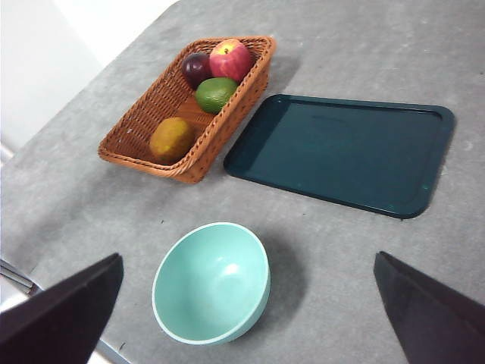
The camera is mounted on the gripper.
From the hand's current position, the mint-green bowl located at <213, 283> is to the left.
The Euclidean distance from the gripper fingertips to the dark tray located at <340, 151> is 33cm.
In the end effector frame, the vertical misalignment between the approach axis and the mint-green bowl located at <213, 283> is 17cm down.
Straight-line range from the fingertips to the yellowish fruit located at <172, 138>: 40cm.
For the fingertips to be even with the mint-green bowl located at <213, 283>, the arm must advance 21cm.
